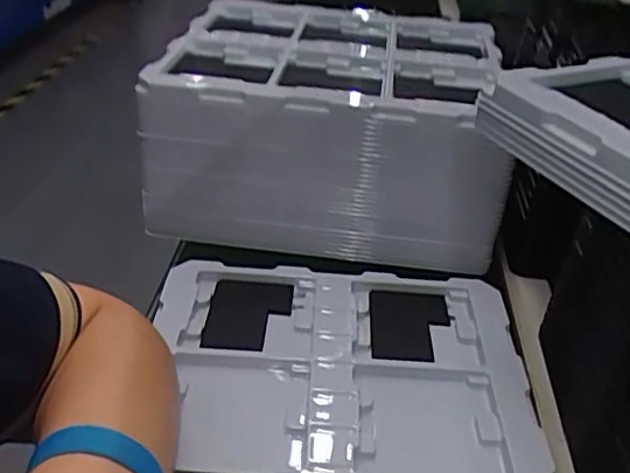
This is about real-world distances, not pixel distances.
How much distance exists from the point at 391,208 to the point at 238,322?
20.5 cm

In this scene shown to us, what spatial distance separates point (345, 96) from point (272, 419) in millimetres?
285

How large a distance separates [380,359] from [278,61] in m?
0.299

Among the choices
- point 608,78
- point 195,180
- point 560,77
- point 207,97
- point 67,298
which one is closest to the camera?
point 67,298

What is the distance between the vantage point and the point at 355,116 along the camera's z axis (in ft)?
1.858

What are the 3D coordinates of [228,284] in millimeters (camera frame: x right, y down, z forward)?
(-72, 40, 555)

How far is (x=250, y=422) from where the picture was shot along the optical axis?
17.41 inches

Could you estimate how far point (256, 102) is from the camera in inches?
22.36

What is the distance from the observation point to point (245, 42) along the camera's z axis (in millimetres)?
665

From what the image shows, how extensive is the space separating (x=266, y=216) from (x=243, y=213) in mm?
22

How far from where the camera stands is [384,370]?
18.95 inches

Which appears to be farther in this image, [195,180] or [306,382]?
[195,180]

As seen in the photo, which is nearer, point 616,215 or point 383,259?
point 616,215

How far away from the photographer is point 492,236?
2.030 feet

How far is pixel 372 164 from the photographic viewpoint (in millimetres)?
594

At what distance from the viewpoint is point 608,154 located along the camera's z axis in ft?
1.094

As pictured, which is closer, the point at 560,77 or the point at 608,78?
the point at 560,77

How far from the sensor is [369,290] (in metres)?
0.562

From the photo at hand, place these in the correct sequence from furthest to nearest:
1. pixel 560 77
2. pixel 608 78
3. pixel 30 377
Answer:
pixel 608 78, pixel 560 77, pixel 30 377

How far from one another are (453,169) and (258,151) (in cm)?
18.1

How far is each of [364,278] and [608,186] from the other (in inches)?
10.33

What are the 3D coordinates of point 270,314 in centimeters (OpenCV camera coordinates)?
(-3.6, 6.2, 53.2)

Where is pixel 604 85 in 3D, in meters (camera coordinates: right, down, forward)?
(0.199, -0.103, 0.455)
